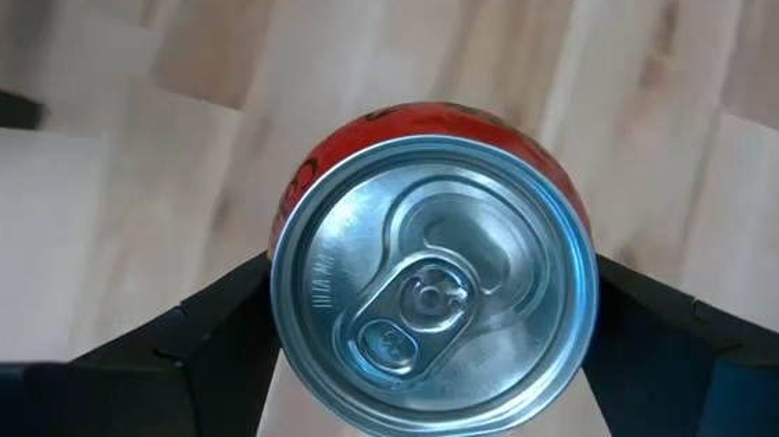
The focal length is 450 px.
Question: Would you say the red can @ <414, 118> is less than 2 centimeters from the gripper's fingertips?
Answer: No.

